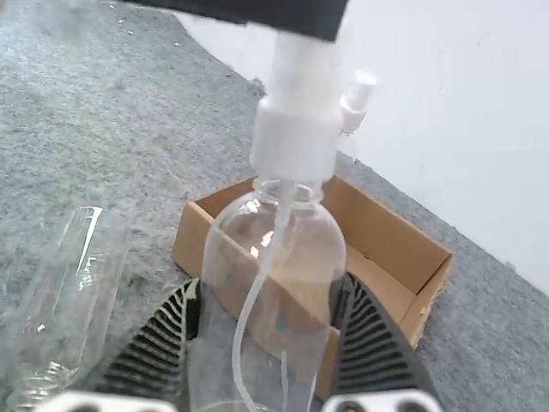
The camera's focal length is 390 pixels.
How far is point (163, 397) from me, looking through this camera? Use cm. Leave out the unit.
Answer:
8.4
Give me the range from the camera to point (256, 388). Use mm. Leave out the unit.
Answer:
126
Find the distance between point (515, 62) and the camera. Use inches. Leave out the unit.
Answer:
15.2
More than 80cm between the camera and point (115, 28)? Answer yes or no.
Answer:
no
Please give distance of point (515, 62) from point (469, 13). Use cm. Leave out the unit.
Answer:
6.9
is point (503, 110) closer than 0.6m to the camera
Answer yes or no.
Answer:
yes
